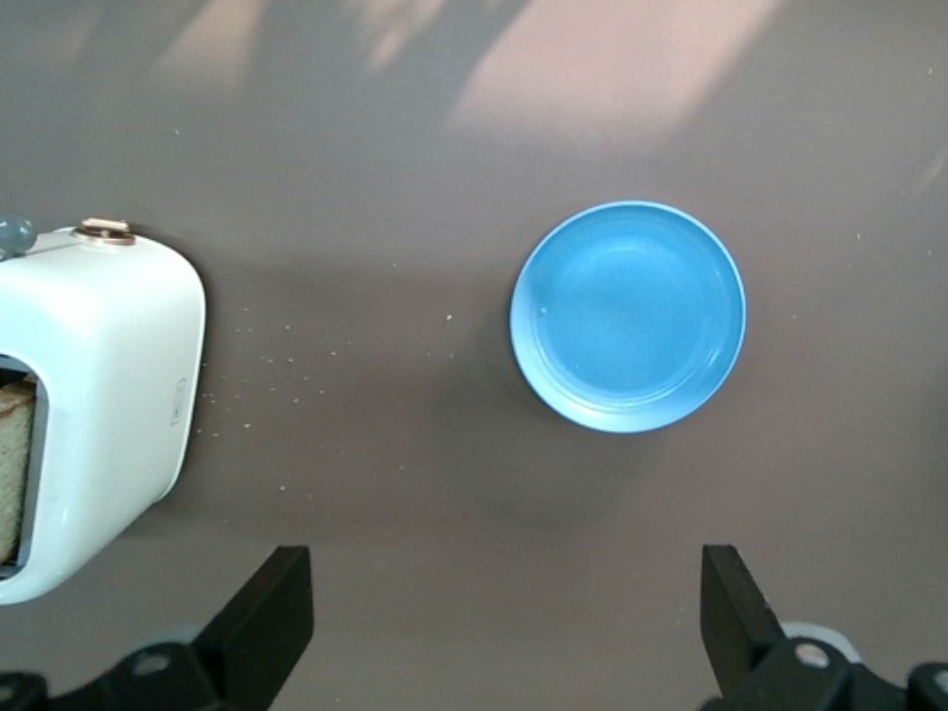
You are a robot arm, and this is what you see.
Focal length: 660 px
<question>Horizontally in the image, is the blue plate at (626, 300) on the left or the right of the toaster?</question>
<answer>Right.</answer>
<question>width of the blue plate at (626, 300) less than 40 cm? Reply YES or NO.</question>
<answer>YES.</answer>
